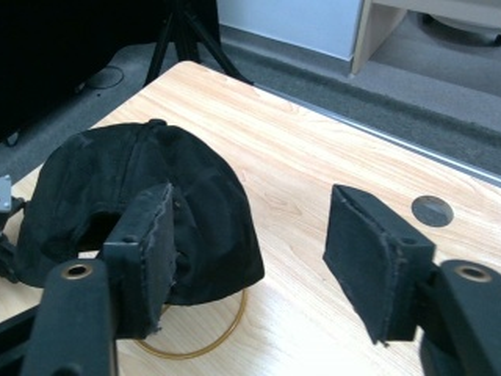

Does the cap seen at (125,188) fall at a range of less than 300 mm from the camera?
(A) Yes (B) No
(A)
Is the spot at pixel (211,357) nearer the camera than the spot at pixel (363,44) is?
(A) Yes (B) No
(A)
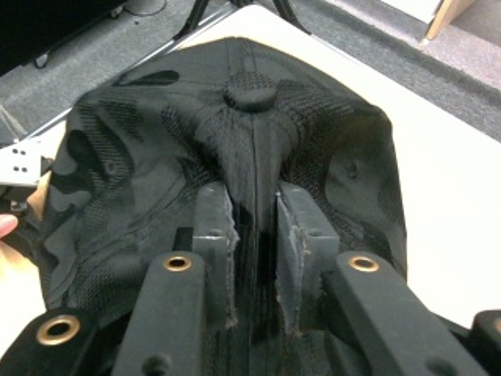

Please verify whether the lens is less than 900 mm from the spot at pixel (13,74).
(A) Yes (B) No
(B)
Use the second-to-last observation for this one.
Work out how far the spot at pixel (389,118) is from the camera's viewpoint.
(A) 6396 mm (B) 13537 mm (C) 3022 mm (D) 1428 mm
(D)
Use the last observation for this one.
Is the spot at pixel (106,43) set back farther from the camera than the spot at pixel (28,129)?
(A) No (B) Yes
(B)
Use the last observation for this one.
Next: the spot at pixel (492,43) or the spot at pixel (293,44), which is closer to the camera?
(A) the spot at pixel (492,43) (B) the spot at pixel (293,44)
(B)
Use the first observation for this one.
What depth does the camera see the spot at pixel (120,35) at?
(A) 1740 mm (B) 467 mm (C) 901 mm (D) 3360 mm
(A)
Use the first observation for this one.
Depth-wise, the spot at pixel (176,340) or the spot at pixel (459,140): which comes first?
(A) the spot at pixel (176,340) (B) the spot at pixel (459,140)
(A)
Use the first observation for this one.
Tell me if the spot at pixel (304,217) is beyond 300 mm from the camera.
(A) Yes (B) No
(A)
